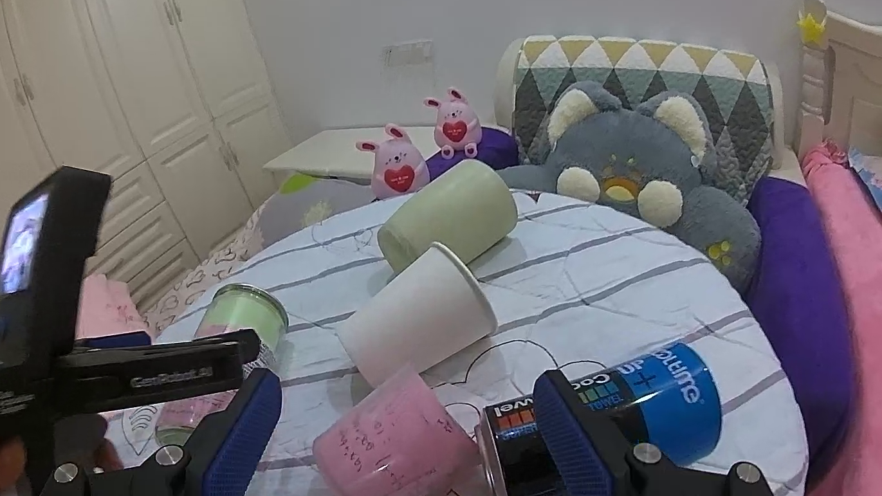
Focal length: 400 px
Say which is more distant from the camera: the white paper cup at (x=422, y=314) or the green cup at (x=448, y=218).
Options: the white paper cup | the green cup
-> the green cup
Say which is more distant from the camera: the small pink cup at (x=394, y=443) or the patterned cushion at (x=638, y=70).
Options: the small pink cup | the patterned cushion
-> the patterned cushion
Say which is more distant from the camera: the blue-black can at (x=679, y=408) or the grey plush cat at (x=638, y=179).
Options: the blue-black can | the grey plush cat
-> the grey plush cat
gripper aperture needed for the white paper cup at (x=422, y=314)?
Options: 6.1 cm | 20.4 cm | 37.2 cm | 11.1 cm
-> 6.1 cm
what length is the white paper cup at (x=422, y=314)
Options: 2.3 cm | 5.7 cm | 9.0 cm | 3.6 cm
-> 9.0 cm
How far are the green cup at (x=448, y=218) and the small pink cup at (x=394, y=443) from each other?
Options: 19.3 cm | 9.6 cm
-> 19.3 cm
